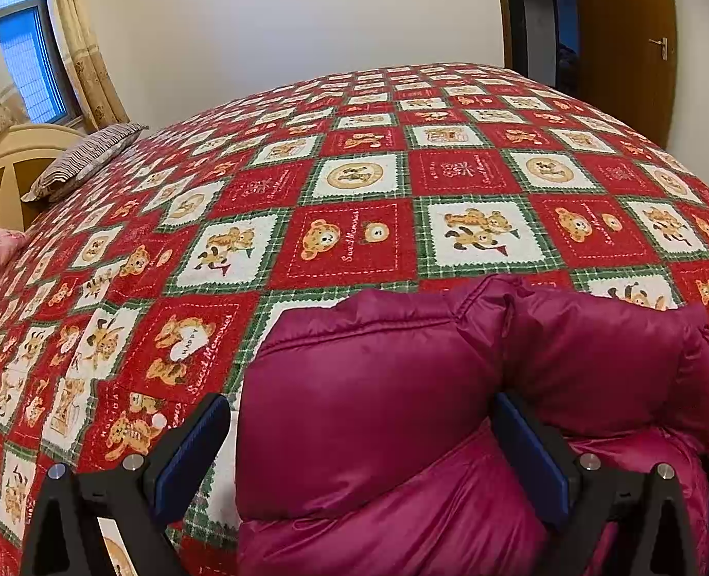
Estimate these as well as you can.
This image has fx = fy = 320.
Give me the depth of the surface at <349, 401>. Tell me briefly.
Answer:
Somewhere near 80 millimeters.
Report the point-to-point distance between the surface at <90, 356> and the surface at <385, 499>. Tell me briefly.
Answer:
Best guess: 231 millimeters.
What is the direct line distance between the surface at <105, 186> and the surface at <349, 401>? Tell me briefly.
Answer:
About 855 millimeters, straight-line.
What distance is the surface at <385, 499> from the camera at? Tell me briefly.
Answer:
About 78 millimeters from the camera.
distance from the surface at <414, 109> to the surface at <496, 157>? Tell me briefly.
Answer:
Approximately 224 millimeters.
